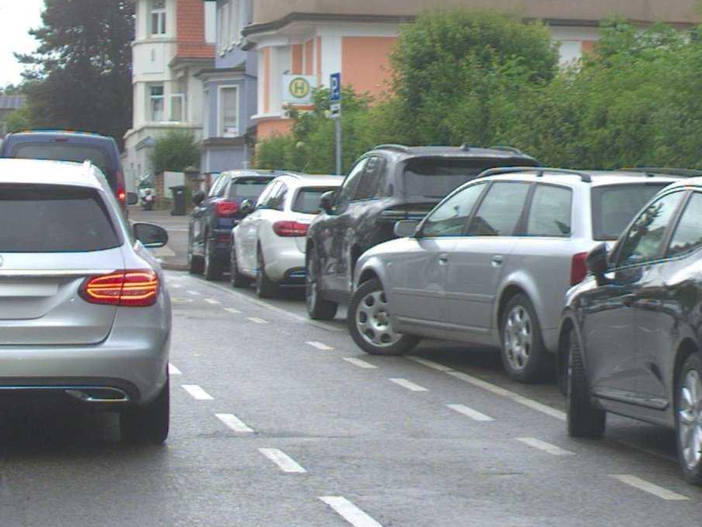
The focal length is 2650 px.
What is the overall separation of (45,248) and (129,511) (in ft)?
6.88

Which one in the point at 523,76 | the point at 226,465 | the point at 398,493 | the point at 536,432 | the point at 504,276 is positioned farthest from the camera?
the point at 523,76

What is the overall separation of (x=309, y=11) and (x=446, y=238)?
52200 millimetres

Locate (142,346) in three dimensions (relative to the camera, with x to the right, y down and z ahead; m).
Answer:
(-0.97, 0.38, 12.37)

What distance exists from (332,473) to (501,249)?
6930mm

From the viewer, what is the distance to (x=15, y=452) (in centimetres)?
1258

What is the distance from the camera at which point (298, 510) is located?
1072 cm

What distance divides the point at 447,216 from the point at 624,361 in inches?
243

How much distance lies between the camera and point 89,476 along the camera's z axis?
38.9 ft

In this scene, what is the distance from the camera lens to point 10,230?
12.4m

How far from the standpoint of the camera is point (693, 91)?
91.0 feet

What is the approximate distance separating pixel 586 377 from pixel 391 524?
492cm

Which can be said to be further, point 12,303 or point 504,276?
point 504,276

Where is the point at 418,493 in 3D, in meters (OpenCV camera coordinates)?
(0.29, 0.98, 11.45)

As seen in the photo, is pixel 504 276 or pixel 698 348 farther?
pixel 504 276

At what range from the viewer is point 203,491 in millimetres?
11147

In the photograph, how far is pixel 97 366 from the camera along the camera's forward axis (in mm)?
12352

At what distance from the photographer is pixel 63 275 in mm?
12394

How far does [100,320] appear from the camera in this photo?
12.4 m

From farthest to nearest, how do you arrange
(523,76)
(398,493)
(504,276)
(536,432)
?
1. (523,76)
2. (504,276)
3. (536,432)
4. (398,493)

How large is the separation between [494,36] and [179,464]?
2812 cm

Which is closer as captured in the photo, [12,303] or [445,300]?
[12,303]

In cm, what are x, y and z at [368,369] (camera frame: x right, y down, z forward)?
(12, 71, 1789)
